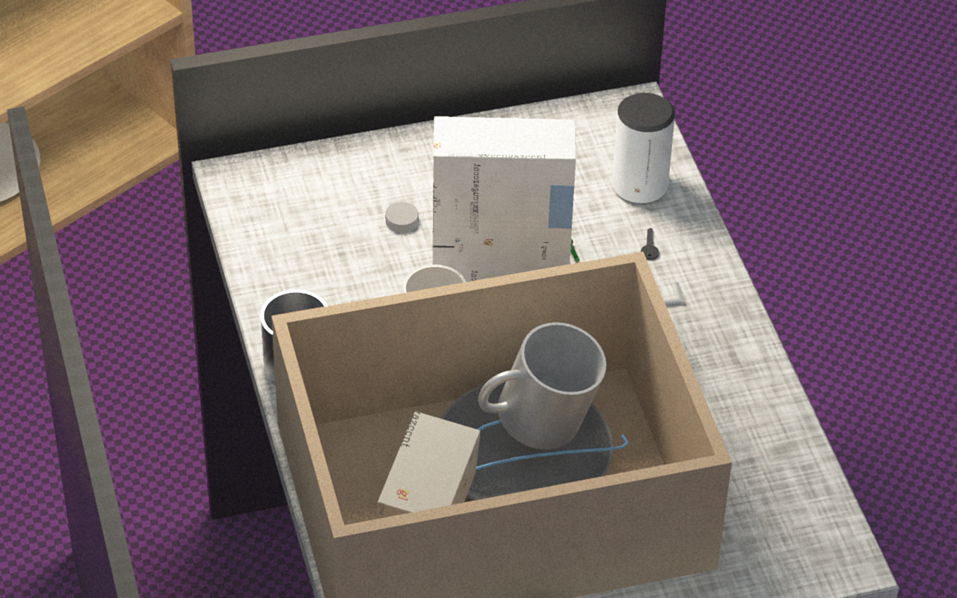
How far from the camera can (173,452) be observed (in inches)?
147.46

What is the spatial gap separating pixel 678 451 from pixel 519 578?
0.749 feet

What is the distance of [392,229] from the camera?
3.081 m

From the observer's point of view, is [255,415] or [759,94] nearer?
[255,415]

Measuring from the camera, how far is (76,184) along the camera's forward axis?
13.422 feet

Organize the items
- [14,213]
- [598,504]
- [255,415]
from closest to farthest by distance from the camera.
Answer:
1. [598,504]
2. [255,415]
3. [14,213]

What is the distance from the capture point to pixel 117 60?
4214 mm

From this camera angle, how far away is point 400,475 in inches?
104.91

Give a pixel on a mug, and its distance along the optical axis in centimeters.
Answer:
[548,386], 283.0 centimeters

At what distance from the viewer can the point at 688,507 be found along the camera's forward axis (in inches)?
104.79

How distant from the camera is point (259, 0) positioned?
4.425 meters

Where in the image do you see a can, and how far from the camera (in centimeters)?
(643,147), 305.0 centimeters

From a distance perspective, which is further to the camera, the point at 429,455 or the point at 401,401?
the point at 401,401

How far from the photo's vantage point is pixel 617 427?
113.25 inches

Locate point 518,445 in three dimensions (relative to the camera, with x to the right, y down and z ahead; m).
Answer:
(0.043, 0.156, 2.851)

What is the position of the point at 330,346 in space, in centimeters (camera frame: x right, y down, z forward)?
(-15.4, 5.0, 278.9)

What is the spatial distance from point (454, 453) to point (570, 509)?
0.470 feet

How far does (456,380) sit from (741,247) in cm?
125.3

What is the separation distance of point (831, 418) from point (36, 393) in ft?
3.725
